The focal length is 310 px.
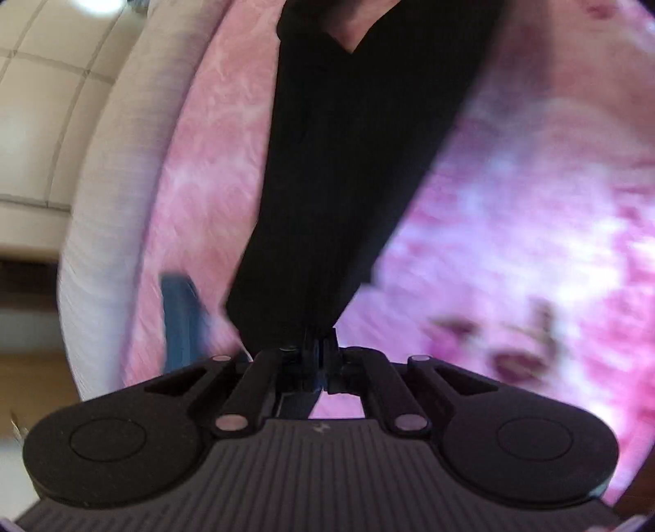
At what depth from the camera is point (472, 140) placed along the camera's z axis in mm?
212

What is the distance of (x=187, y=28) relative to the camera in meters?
0.488

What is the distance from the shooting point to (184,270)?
468mm

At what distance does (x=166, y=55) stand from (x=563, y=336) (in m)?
0.802

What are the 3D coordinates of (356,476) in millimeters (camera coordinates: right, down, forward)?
(6, 38, 48)

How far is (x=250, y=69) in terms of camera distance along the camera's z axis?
412 mm

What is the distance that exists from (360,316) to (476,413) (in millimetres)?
211

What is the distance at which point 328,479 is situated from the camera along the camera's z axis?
0.156 ft

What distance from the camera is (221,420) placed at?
0.063 metres

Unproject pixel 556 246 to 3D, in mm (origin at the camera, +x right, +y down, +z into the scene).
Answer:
(164, -18, 173)

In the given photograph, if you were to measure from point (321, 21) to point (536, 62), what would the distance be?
0.908 feet

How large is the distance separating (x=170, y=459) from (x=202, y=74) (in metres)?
0.691

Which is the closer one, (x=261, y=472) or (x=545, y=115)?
(x=261, y=472)

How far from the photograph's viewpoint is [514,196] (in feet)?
0.634

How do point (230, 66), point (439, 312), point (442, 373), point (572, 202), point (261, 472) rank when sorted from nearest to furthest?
point (261, 472) < point (442, 373) < point (572, 202) < point (439, 312) < point (230, 66)

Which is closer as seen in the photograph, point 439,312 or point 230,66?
point 439,312

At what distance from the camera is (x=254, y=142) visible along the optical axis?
380 mm
